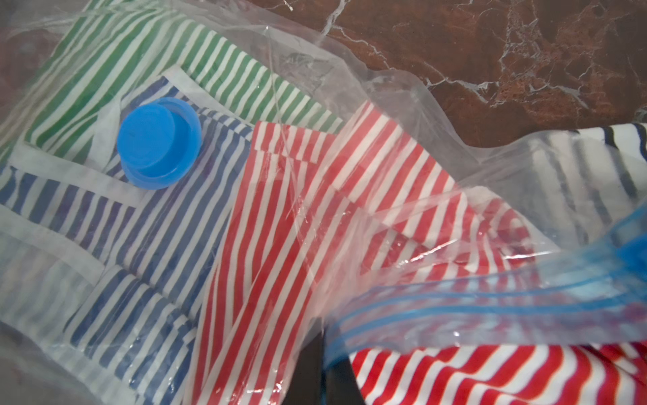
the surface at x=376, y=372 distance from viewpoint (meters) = 0.134
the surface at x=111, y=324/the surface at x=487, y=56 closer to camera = surface at x=111, y=324
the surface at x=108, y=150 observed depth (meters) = 0.154
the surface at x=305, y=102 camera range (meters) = 0.169
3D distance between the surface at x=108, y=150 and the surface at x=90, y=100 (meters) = 0.040
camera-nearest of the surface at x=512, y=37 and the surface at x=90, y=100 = surface at x=90, y=100
